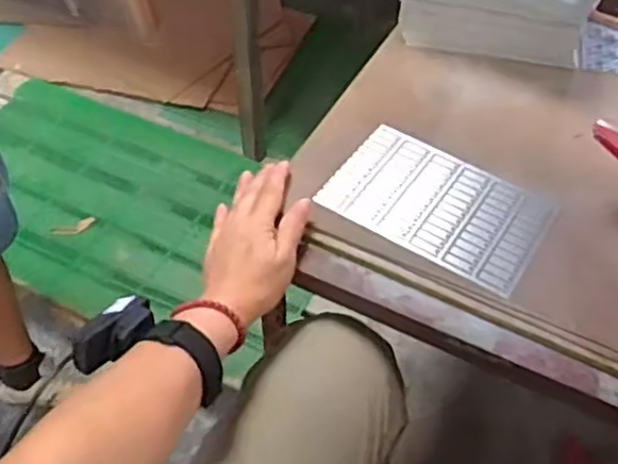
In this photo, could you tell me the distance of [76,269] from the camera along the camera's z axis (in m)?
1.352

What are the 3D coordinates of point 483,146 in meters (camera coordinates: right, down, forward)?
(0.174, -0.086, 0.700)

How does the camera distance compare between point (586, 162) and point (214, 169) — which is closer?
point (586, 162)

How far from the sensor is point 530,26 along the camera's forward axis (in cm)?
69.3

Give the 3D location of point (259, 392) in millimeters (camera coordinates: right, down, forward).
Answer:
(-41, 132, 597)

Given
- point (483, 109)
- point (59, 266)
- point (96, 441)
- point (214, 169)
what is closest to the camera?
point (96, 441)

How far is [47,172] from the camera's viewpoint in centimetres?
156.6

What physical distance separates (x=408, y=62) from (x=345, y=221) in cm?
23.4

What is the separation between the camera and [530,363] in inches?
21.82

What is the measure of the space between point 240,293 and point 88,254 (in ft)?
3.153

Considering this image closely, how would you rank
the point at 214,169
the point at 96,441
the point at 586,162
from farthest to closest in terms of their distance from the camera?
the point at 214,169
the point at 586,162
the point at 96,441

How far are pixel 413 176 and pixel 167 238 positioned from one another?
0.883 meters

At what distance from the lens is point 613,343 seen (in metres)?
0.547

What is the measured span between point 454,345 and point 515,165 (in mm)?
206

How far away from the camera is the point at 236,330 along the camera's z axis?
56.0cm

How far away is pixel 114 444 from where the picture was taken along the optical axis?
42.9 centimetres

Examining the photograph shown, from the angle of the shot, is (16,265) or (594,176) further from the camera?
(16,265)

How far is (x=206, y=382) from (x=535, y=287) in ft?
0.944

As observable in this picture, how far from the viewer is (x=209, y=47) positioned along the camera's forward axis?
172.2 cm

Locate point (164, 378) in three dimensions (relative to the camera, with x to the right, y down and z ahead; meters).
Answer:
(-0.097, 0.098, 0.489)

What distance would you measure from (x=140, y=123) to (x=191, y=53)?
25.8cm

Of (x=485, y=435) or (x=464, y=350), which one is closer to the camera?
(x=464, y=350)

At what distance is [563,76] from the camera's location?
2.403 ft
